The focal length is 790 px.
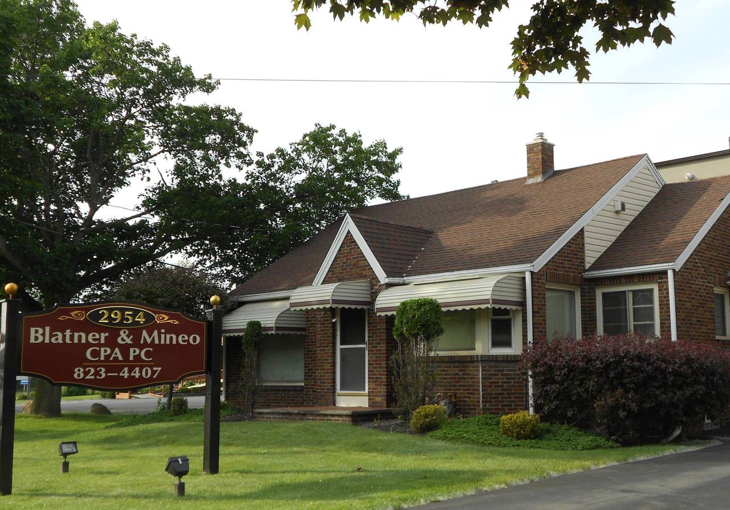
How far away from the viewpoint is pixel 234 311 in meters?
23.4

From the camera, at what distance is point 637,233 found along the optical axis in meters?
18.7

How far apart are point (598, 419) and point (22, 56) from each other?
21876 mm

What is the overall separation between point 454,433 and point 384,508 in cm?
636

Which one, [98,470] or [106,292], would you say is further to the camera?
[106,292]

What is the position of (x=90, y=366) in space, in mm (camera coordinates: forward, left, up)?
(10609, 3691, -1502)

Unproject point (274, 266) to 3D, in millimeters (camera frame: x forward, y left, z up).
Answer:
(25375, 2912, -358)

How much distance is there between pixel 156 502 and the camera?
9.08 meters

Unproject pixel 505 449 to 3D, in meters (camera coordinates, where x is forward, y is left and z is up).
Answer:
(13.41, -2.38, -3.31)

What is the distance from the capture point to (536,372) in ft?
49.5

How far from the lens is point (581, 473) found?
35.9 ft

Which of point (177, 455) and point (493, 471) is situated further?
point (177, 455)

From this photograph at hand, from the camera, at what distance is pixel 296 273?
2348cm

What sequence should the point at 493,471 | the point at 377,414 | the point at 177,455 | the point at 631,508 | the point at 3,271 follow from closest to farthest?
1. the point at 631,508
2. the point at 493,471
3. the point at 177,455
4. the point at 377,414
5. the point at 3,271

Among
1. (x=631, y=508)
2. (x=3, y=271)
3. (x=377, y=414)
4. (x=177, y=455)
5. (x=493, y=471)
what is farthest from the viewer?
(x=3, y=271)

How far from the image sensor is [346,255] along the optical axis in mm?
19406

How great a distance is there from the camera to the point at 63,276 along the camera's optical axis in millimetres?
23906

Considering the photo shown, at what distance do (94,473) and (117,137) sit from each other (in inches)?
660

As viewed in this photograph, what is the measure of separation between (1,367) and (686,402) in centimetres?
1112

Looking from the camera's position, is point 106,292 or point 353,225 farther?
point 106,292

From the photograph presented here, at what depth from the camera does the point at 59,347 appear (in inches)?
410

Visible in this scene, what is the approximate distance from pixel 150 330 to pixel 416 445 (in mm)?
5177

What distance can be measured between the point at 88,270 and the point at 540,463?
18.6 metres
